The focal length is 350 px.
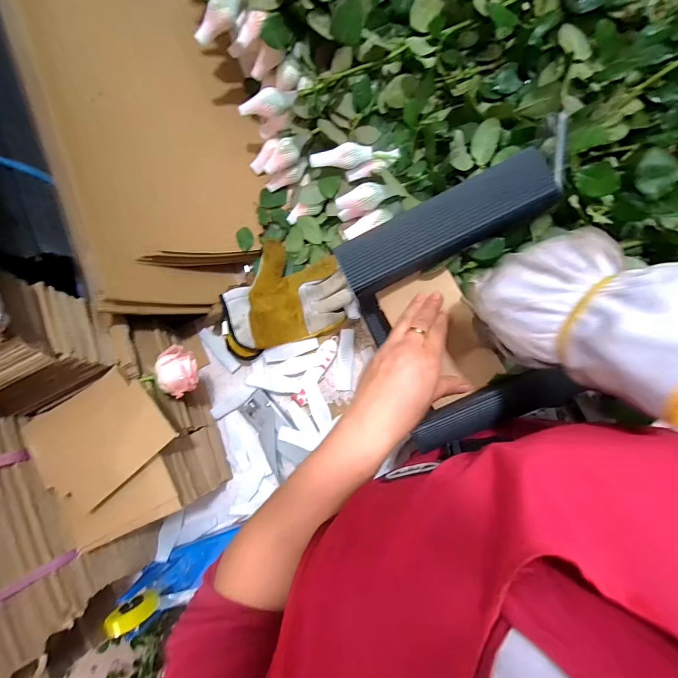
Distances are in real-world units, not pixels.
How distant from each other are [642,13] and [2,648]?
39.78 inches

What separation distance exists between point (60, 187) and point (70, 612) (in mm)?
482

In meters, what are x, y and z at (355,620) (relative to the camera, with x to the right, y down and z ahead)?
(0.008, 0.141, 0.173)

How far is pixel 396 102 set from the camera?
19.14 inches

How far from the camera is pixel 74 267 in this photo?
0.382 metres

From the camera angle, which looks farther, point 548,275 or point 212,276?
point 212,276

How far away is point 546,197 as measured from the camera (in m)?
0.321

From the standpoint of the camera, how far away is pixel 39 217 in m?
0.367

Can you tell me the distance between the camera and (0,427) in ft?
1.342

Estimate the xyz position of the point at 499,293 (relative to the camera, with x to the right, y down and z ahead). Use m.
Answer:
(0.118, -0.034, 0.253)

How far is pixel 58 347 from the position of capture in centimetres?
35.6

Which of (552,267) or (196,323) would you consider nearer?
(552,267)

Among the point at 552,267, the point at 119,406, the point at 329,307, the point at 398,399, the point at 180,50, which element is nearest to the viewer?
the point at 552,267

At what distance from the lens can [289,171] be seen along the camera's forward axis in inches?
21.71

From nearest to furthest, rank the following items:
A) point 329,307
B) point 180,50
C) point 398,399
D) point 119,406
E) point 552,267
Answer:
1. point 552,267
2. point 398,399
3. point 119,406
4. point 329,307
5. point 180,50

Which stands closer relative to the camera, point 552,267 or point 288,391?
point 552,267

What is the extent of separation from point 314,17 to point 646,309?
516 mm

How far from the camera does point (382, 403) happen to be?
0.293 m

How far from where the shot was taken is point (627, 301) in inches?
7.74

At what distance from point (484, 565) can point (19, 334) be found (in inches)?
15.97

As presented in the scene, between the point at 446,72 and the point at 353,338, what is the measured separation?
40.1 cm

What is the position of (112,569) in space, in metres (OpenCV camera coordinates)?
(-0.295, 0.301, 0.450)

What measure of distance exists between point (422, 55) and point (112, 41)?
45.3 cm
